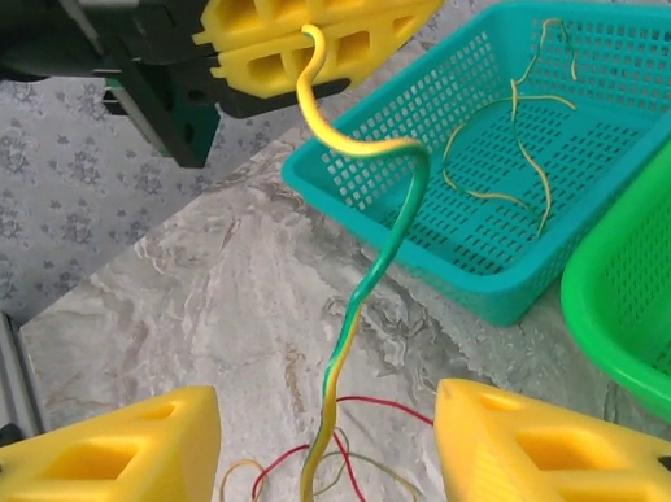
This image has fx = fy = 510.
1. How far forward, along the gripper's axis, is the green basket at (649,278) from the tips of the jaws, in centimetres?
22.5 cm
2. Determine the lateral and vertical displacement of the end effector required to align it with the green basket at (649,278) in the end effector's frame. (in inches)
Right 8.9 in, down 4.6 in
